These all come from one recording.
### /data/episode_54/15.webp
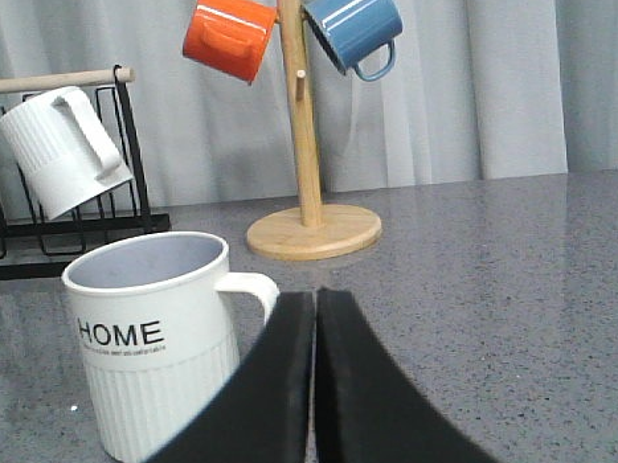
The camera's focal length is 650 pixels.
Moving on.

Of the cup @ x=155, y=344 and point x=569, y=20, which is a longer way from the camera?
point x=569, y=20
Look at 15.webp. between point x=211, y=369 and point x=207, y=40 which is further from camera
point x=207, y=40
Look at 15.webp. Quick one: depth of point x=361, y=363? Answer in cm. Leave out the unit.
8.8
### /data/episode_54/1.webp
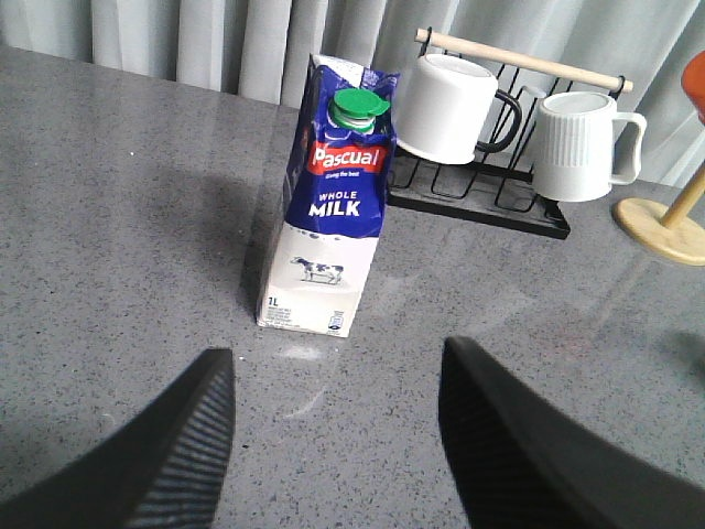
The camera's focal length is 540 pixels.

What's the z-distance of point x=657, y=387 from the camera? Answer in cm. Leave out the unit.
48.9
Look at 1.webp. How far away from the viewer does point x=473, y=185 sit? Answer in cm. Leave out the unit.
70.2
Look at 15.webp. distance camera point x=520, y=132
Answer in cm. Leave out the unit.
73.7
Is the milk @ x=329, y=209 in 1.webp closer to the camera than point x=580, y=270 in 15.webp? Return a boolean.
true
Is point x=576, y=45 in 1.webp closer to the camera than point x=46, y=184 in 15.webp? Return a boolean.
false
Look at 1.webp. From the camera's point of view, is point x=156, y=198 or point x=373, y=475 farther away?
point x=156, y=198
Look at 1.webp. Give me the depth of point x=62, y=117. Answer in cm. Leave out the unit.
58.7
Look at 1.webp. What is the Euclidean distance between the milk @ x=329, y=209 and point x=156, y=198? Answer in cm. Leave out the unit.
23.9
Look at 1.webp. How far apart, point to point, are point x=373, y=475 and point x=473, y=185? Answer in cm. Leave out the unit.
43.7
